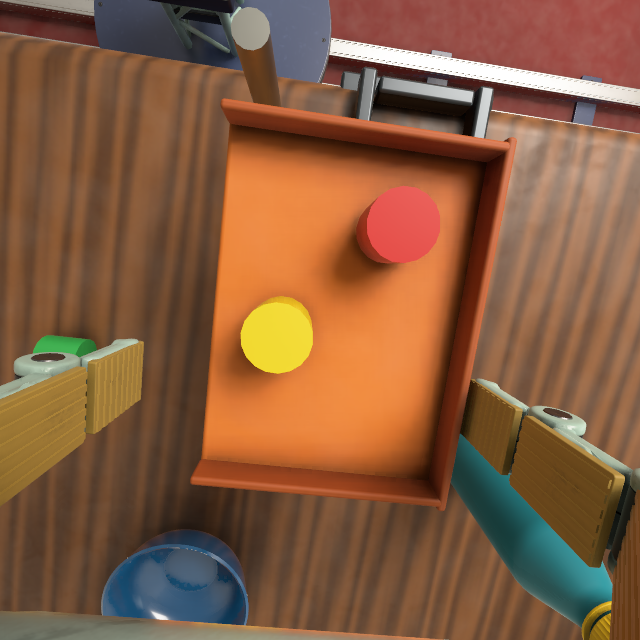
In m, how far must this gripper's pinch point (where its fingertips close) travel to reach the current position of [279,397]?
0.022

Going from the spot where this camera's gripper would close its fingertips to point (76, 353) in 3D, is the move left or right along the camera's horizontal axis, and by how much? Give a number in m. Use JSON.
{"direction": "left", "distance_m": 0.199}

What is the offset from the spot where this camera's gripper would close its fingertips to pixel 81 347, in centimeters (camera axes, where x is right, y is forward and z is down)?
(-19.9, 11.3, -1.4)

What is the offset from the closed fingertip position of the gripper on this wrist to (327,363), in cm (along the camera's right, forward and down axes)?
(1.1, 1.0, -1.2)

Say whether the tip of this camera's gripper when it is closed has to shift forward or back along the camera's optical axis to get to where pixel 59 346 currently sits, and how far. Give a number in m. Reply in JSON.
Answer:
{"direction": "forward", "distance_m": 0.107}

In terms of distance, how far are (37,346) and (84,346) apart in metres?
0.034

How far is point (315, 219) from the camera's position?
19.4 centimetres

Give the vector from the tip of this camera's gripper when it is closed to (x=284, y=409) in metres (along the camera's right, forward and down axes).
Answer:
(-0.014, 0.013, 0.015)

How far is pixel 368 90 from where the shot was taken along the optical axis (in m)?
0.291

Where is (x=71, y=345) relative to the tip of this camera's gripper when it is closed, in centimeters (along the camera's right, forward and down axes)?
(-20.5, 10.9, -1.6)

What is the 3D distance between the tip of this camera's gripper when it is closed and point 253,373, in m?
0.033

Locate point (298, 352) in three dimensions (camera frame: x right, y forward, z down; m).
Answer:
(-0.010, 0.170, 0.015)

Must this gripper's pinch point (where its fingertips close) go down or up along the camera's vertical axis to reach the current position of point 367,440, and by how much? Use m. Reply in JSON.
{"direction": "down", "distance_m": 0.035}

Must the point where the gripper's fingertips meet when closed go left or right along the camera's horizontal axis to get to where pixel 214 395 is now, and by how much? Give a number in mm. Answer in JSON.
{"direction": "left", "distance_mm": 54}

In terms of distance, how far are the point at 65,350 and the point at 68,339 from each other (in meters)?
0.013

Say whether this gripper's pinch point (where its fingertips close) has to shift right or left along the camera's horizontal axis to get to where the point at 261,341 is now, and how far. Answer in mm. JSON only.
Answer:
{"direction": "left", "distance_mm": 21}

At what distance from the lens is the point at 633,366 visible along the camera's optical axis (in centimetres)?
35.9

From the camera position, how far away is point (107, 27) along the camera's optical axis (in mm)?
744

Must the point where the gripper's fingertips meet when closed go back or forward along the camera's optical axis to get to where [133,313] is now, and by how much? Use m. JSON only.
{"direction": "forward", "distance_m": 0.134}
